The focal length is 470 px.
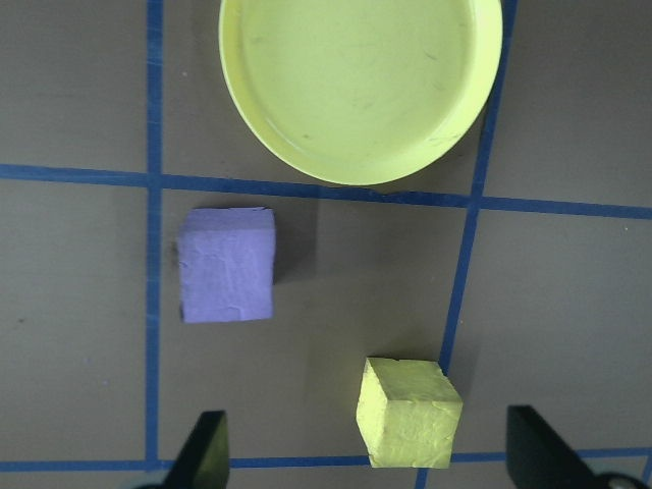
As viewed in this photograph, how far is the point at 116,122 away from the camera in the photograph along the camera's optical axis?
1.030ft

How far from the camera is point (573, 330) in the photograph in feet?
1.357

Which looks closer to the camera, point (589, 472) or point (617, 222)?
point (589, 472)

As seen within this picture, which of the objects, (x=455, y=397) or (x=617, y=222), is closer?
(x=455, y=397)

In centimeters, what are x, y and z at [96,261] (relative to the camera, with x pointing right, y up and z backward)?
(-16.8, -1.2, -33.7)

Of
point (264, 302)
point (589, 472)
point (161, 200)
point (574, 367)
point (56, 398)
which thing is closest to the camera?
point (589, 472)

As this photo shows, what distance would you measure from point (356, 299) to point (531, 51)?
22.4 centimetres

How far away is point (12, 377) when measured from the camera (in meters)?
0.353

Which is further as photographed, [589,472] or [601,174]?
[601,174]

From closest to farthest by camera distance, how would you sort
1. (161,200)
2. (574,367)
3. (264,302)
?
1. (264,302)
2. (161,200)
3. (574,367)

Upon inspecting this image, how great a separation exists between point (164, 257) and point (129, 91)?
0.381ft

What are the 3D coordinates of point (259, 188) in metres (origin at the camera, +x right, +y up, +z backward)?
(-0.051, 0.040, -0.340)

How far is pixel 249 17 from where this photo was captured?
0.997ft

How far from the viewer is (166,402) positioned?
377 millimetres

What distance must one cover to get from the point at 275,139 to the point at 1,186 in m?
0.187

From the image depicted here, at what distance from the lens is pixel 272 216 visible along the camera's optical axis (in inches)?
12.65

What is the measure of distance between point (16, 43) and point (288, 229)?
210mm

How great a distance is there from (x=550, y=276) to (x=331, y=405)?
21.4cm

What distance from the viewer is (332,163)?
334 mm

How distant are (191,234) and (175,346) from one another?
0.405 feet

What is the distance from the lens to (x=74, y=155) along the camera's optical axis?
12.43 inches

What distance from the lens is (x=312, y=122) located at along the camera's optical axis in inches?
12.93

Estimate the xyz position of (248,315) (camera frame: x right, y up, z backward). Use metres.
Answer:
(-0.052, -0.046, -0.301)
